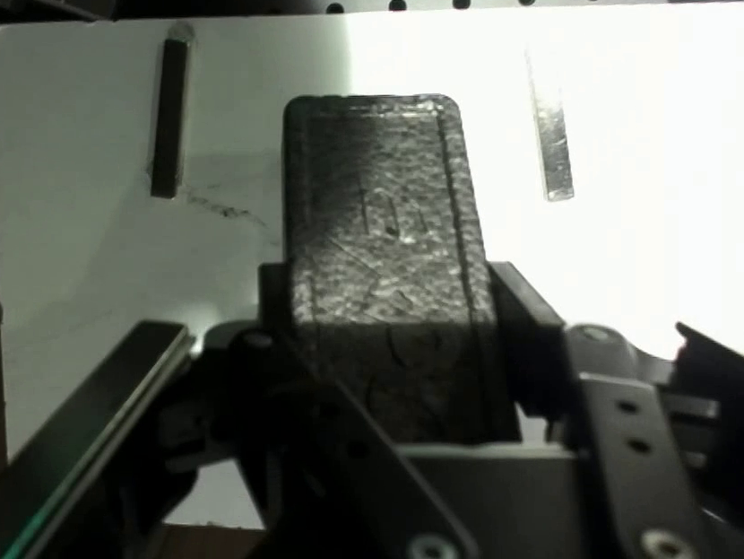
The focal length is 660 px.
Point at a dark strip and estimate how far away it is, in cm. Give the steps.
Position in the image: (175, 53)
Edge pixels: (164, 197), (174, 39)
Size in the image = √((174 − 164)² + (197 − 39)²) = 158 px
Physical size ≈ 5.9 cm
Depth = focal length × physical size / size in the image = 660 × 5.9 / 158 = 24.6 cm
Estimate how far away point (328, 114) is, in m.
0.181
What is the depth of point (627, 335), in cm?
23.3
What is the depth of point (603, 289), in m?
0.233
